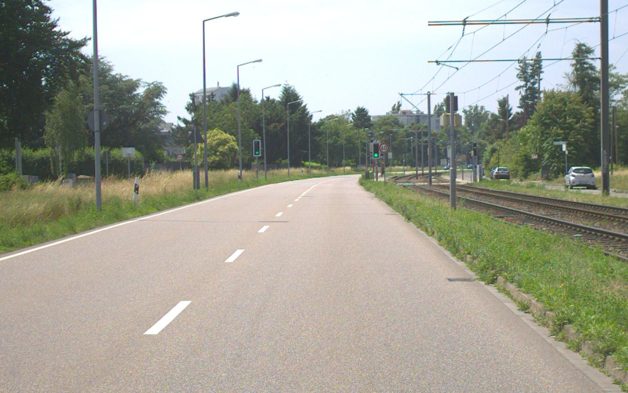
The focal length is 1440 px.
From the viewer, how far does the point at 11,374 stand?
10004 mm

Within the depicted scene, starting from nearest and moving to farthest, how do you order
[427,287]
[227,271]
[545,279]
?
[545,279] < [427,287] < [227,271]

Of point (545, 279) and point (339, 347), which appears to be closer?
point (339, 347)

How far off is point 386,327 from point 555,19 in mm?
48776

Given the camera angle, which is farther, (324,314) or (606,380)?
(324,314)

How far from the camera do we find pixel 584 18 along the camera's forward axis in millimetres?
59997

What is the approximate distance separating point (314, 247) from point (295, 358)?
1327 cm

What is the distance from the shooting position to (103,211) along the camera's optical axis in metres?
34.4

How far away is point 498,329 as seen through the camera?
1268cm

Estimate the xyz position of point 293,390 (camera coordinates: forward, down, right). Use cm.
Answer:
(938, 125, -13)

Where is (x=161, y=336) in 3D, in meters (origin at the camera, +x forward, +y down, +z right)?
(12.11, 1.16, -1.28)

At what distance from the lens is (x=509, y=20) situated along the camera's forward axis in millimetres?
59891

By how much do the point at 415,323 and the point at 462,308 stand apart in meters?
1.52

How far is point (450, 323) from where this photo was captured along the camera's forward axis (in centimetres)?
1315

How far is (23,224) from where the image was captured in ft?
88.6

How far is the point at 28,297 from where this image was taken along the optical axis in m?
15.4

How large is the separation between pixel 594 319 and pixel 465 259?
31.4 ft

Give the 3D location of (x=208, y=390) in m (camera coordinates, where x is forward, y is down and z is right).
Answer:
(9.35, 1.24, -0.68)

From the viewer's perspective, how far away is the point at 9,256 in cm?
2183

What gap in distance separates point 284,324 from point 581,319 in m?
2.65

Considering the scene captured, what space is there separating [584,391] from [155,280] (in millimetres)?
9051

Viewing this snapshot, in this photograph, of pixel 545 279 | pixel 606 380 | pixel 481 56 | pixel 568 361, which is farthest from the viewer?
pixel 481 56

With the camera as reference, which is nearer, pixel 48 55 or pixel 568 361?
pixel 568 361
